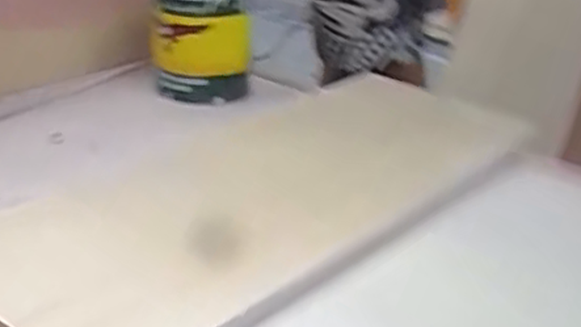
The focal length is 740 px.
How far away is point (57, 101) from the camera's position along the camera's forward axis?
41.78 inches

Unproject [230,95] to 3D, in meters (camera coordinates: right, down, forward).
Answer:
(-0.096, -0.108, 1.177)

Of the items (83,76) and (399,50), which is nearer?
(83,76)

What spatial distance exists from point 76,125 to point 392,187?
0.440 meters

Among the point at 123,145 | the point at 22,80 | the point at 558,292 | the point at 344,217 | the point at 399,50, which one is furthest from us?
the point at 399,50

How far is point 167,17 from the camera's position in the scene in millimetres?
1105

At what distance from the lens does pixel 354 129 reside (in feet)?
3.339

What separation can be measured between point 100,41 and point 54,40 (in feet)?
0.234

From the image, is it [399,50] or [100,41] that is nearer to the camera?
[100,41]

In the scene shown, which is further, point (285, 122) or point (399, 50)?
point (399, 50)

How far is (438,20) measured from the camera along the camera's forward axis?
8.701 ft

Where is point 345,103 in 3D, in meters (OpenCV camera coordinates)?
(0.082, -0.090, 1.117)

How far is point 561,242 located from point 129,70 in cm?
66.4

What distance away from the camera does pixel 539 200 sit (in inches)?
35.42

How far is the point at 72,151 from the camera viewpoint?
38.42 inches

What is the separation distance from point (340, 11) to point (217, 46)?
0.820 feet

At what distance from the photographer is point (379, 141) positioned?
100.1cm

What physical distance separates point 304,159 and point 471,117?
26.9 centimetres

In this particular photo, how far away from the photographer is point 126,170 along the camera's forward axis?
0.948 meters

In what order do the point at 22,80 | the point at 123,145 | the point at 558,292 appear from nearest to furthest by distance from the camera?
the point at 558,292 → the point at 123,145 → the point at 22,80

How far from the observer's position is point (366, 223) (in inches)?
34.73

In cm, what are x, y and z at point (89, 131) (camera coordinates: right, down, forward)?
(-27.4, -4.3, 100.1)

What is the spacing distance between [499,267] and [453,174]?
7.37 inches
